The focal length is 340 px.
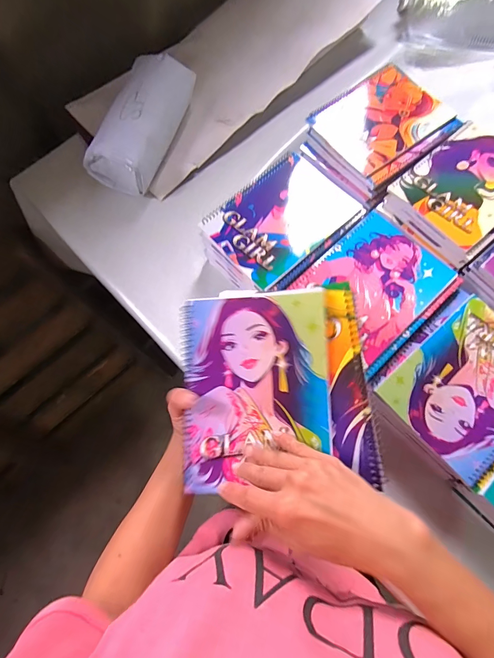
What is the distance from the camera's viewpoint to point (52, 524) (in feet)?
4.10

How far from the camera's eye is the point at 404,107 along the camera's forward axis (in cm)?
54.7

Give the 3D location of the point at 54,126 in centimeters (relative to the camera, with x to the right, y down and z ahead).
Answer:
(-39.4, -41.4, 69.0)

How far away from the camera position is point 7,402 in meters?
0.98

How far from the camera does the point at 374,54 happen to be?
68.8cm

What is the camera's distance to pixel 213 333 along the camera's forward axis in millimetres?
359

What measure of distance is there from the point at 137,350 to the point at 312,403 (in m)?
0.97

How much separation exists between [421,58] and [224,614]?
932 millimetres

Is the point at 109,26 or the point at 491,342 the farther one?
the point at 109,26

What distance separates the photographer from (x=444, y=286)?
0.45 m

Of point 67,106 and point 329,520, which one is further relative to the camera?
point 67,106

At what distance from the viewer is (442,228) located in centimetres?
48.1

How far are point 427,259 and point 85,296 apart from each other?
33.42 inches

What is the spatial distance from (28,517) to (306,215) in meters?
1.40

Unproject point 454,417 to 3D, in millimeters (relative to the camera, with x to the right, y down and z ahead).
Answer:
(252, 108, 410)

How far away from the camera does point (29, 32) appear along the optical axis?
0.58m

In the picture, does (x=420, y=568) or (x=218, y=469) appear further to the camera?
(x=218, y=469)

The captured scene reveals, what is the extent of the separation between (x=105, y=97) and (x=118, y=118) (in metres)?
0.19

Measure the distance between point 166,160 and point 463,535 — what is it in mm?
744

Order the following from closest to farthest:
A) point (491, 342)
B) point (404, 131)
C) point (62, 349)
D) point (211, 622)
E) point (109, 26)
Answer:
point (211, 622)
point (491, 342)
point (404, 131)
point (109, 26)
point (62, 349)

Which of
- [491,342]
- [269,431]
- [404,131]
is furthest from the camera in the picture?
[404,131]

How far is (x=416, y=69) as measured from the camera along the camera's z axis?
26.62 inches

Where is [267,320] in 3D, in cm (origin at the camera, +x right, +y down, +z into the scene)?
(2.1, -0.8, 34.2)
